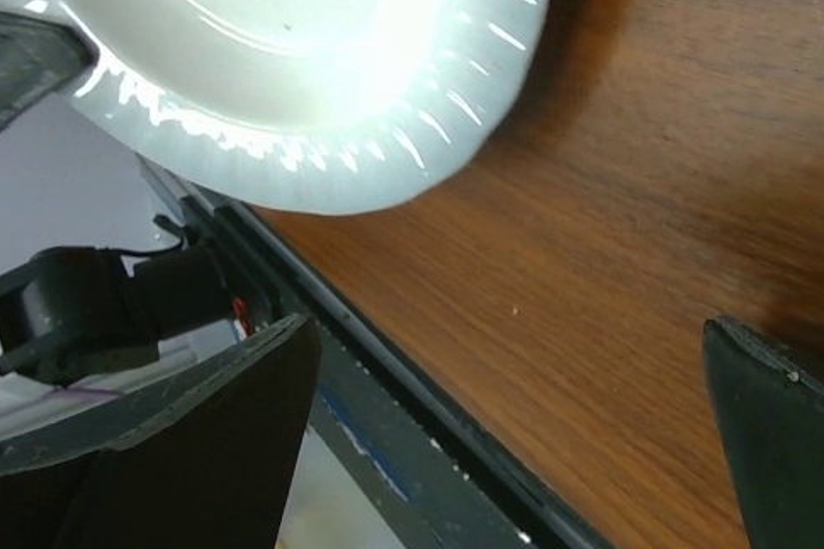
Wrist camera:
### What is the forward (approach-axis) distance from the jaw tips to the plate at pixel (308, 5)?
3.7 in

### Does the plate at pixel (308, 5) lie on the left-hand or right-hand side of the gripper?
left

